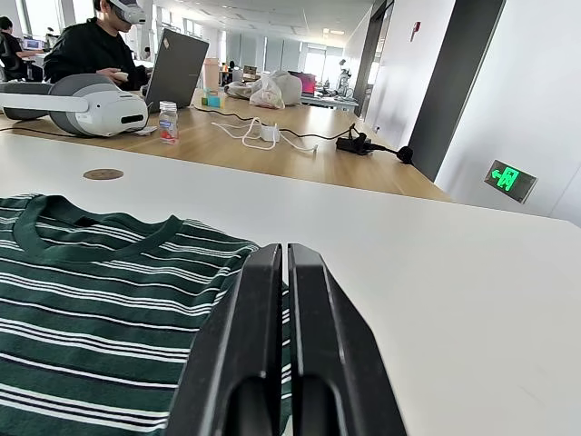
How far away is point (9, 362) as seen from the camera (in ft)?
0.48

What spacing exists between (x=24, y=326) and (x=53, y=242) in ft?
0.35

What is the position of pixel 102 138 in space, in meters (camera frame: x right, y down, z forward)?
(-0.389, -0.197, 0.572)

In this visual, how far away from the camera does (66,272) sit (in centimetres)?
21.8

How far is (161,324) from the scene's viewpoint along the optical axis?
0.19 m

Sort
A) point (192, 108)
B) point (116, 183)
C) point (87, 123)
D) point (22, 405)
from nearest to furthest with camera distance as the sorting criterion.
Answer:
point (22, 405), point (116, 183), point (87, 123), point (192, 108)

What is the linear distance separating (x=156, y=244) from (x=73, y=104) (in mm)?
472

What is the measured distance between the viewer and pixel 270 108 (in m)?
1.32

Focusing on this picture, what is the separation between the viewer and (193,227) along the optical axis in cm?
29.2

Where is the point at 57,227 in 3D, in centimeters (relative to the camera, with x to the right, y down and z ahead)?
(-22.4, -0.6, 26.6)

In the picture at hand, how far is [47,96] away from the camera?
20.61 inches

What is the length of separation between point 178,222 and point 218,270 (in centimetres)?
8.7

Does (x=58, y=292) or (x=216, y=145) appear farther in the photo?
(x=216, y=145)

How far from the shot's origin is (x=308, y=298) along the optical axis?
6.5 cm

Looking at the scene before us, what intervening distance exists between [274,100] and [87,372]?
1382mm

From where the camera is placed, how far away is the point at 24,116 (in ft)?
1.98

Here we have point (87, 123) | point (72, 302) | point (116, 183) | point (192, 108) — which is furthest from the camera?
point (192, 108)

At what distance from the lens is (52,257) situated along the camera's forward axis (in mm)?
229

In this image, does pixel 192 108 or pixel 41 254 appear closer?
pixel 41 254

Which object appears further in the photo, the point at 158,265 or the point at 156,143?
the point at 156,143

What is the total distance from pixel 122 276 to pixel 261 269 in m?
0.20

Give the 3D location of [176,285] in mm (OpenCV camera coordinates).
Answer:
(-90, 41, 219)

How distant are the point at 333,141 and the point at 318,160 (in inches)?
9.52
